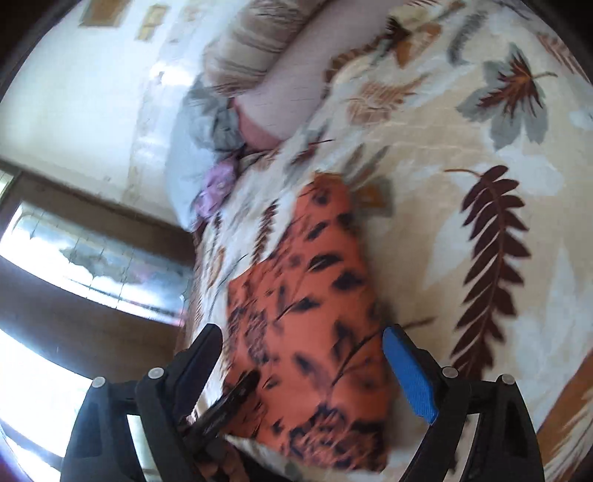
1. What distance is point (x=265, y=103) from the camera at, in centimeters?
48.9 cm
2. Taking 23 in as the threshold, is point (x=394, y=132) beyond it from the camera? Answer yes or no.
No
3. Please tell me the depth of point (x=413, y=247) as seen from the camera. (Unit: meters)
0.176 m
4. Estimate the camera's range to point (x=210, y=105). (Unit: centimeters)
58.2 cm
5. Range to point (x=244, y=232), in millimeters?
502 mm
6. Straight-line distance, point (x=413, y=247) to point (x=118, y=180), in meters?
1.396 m
